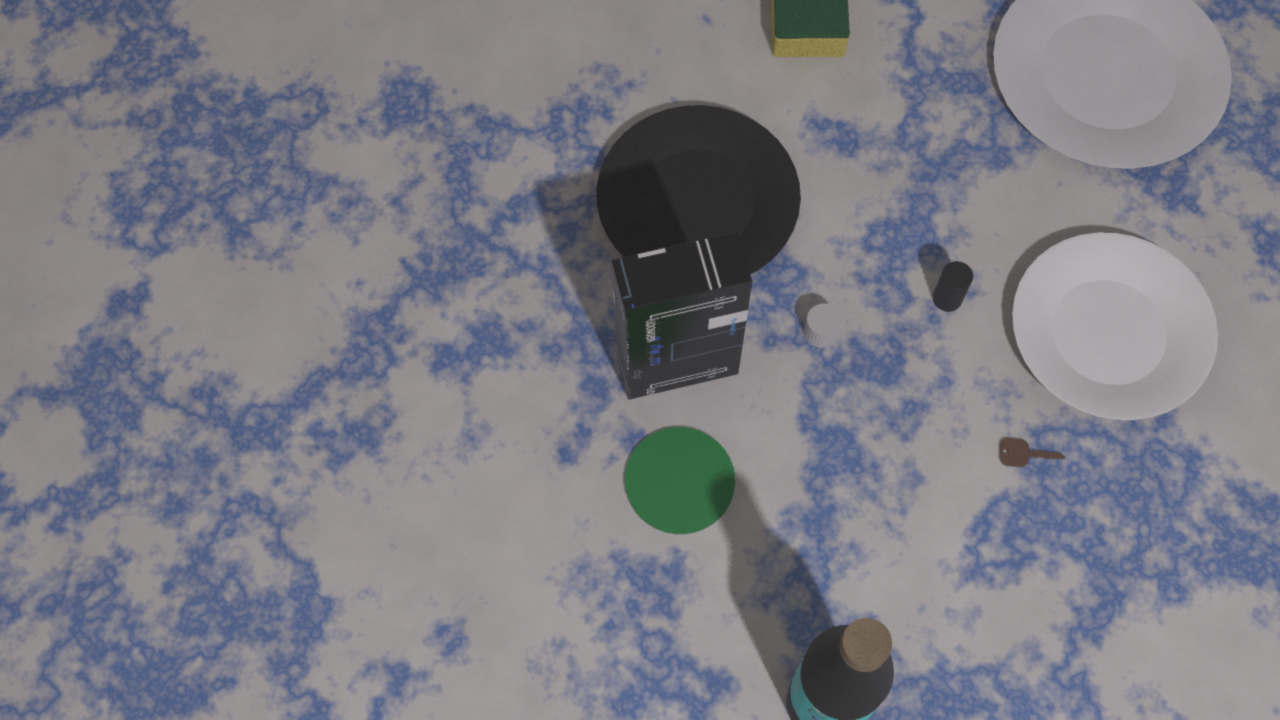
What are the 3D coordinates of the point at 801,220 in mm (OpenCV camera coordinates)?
(137, -118, 1281)

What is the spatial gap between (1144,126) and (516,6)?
562 mm

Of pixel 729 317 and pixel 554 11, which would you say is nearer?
pixel 729 317

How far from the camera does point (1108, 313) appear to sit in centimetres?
124.4

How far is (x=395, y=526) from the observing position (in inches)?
46.66

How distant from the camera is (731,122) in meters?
1.301

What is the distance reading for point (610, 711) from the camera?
1.131 m

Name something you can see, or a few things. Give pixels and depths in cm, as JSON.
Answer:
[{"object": "box", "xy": [681, 314], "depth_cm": 108.5}]

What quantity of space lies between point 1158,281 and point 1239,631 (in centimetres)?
28.9

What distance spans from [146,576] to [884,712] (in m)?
0.574

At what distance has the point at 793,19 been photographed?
51.71 inches

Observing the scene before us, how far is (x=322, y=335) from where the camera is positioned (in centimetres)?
124.5

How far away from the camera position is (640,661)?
3.757ft

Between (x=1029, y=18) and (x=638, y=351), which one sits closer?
(x=638, y=351)

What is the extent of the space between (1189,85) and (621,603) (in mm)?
670

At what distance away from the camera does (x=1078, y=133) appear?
1299 mm

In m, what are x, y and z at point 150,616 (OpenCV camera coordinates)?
(-0.375, 0.196, 1.160)

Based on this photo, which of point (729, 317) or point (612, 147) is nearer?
point (729, 317)
